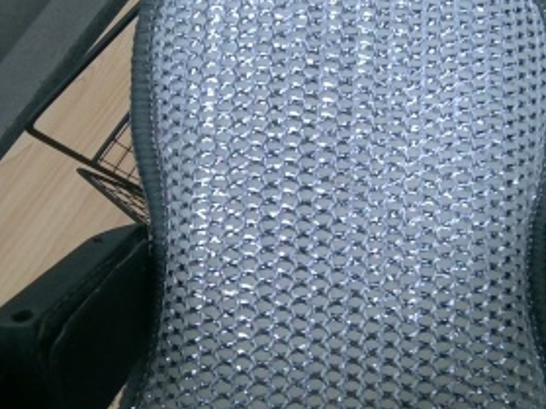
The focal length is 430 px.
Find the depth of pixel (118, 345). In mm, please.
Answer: 75 mm
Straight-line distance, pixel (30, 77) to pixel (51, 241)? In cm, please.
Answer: 109.4 cm
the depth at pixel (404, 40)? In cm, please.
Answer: 8.1 cm
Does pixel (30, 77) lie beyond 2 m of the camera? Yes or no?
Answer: no
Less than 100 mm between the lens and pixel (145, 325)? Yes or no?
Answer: yes
